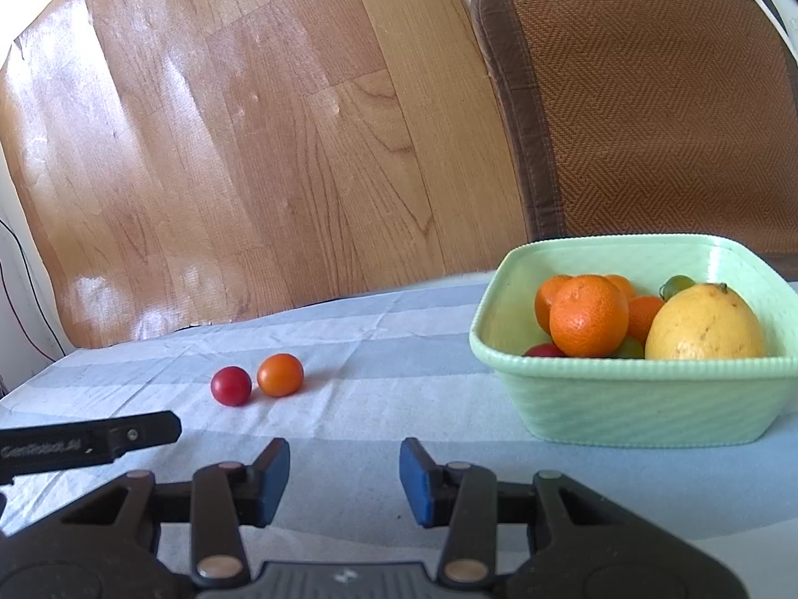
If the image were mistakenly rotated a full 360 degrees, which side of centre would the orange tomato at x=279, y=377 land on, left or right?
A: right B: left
B
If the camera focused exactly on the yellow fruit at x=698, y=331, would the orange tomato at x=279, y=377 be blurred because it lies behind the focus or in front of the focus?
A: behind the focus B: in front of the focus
A
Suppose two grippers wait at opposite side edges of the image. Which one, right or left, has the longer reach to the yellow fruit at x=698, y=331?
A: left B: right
A
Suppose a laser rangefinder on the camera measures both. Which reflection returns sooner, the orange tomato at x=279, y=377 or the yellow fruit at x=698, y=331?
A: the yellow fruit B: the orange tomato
A
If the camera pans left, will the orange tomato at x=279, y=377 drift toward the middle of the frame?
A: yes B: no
A
